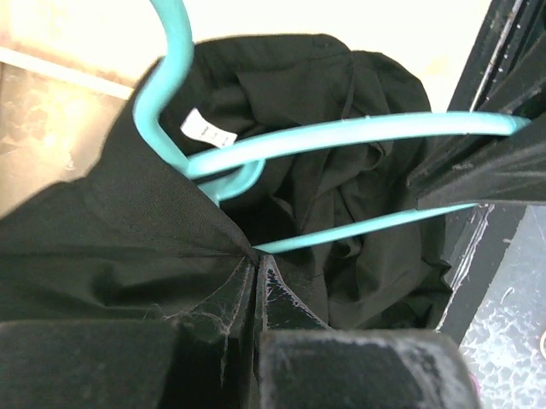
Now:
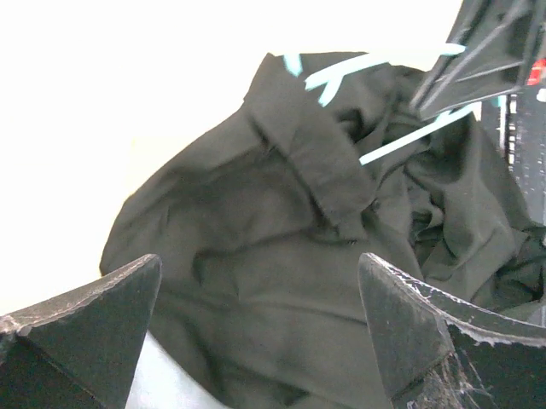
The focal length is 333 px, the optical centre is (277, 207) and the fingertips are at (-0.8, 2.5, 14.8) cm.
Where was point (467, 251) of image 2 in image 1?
[368, 294]
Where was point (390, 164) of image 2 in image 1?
[326, 188]
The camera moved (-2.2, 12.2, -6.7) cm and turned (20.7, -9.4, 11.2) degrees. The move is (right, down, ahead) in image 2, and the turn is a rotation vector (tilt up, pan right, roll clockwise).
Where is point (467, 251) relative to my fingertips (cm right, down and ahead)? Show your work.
Match in image 1: (368, 294)
Lens distortion: small
With the camera's turn undone = (368, 294) rotated by (-20.7, 9.4, -11.2) degrees = (487, 423)
Parallax in y = 423 - 251 = 172 px
Pixels from centre = 423 - 207 = 216 px
Depth = (focal length · move down - pixels from centre · move ahead) / parallax = (333 · 12.2 - 216 · (-6.7)) / 172 = (4062.6 - (-1447.2)) / 172 = 5509.8 / 172 = 32.0 cm
Right of the camera ≈ 18.4 cm
Down from the camera ≈ 4.3 cm
Offset = (right, down, depth) - fingertips = (18.4, 4.3, 32.0) - (-0.8, 2.5, 14.8) = (19.2, 1.8, 17.2) cm
Between the fingers? no
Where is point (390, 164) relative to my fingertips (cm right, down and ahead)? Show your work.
Match in image 1: (326, 188)
Lens distortion: small
With the camera's turn undone = (326, 188) rotated by (-20.7, 9.4, -11.2) degrees = (395, 297)
Parallax in y = 297 - 164 = 133 px
Pixels from centre = 297 - 207 = 90 px
Depth = (focal length · move down - pixels from centre · move ahead) / parallax = (333 · 12.2 - 90 · (-6.7)) / 133 = (4062.6 - (-603)) / 133 = 4665.6 / 133 = 35.1 cm
Right of the camera = (x - centre x) · depth / focal length = (390 - 277) · 35.1 / 333 = 11.9 cm
Down from the camera = (y - centre y) · depth / focal length = (164 - 207) · 35.1 / 333 = -4.5 cm
Offset = (right, down, depth) - fingertips = (11.9, -4.5, 35.1) - (-0.8, 2.5, 14.8) = (12.7, -7.0, 20.3) cm
Between the fingers? no
